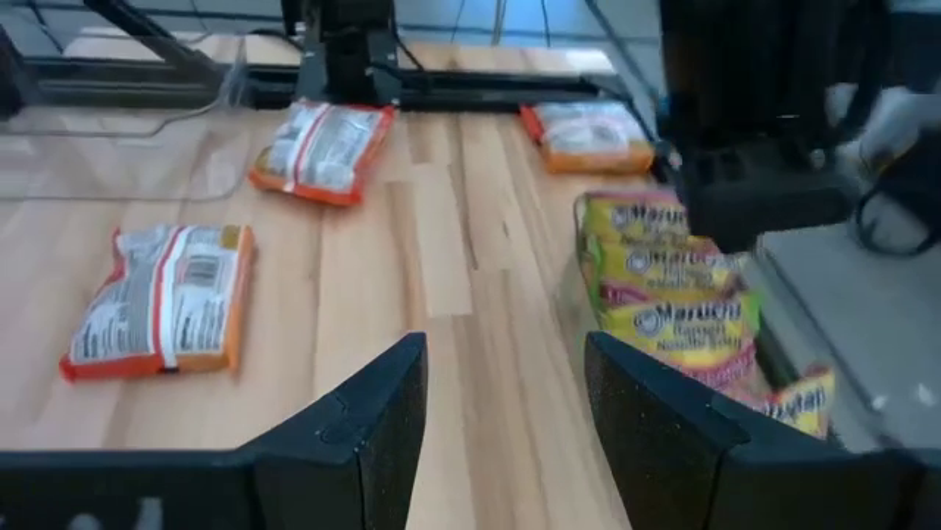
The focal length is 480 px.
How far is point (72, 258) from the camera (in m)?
0.415
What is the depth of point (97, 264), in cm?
41.5
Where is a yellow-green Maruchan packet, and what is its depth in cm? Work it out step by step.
Location: (635, 214)
Endpoints: (634, 189), (636, 239)
Span in the image = sqrt((636 - 634)^2 + (239 - 189)^2) = 50 px
Real span ≈ 4.2 cm
Distance = focal length * real span / span in the image = 480 * 4.2 / 50 = 40.3 cm
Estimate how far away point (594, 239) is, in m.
0.375
